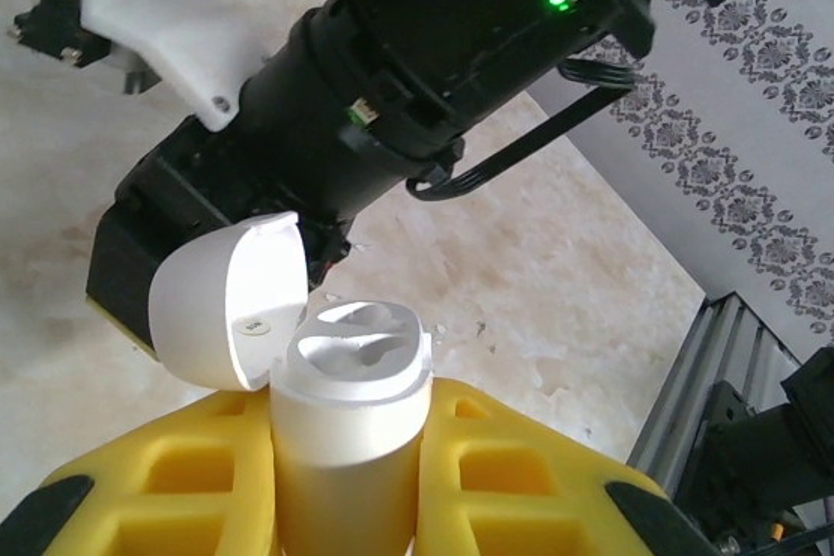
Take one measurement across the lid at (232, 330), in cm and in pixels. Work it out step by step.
Real span ≈ 2.1 cm
Opposite edges: (218, 230), (241, 389)
Span in pixels = √((241 - 218)² + (389 - 230)²) = 161 px
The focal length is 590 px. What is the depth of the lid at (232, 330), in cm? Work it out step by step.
Distance from the camera = focal length · real span / span in pixels = 590 · 2.1 / 161 = 7.7 cm
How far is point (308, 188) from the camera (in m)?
0.177
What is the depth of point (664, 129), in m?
0.717
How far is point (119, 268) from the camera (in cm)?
18.5
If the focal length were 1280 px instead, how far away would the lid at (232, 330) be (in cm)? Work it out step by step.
Distance from the camera = focal length · real span / span in pixels = 1280 · 2.1 / 161 = 16.7 cm
